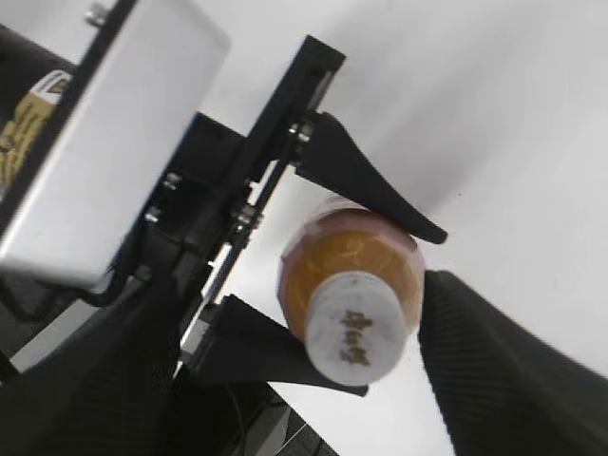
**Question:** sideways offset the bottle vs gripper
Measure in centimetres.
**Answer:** Right: 1.5 centimetres.

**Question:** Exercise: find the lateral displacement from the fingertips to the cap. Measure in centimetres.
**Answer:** Right: 1.6 centimetres.

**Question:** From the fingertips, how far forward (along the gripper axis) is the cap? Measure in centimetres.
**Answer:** About 0.8 centimetres.

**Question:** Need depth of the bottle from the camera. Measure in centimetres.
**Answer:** About 14.0 centimetres.

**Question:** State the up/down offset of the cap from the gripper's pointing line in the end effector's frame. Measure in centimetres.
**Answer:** Down: 1.3 centimetres.

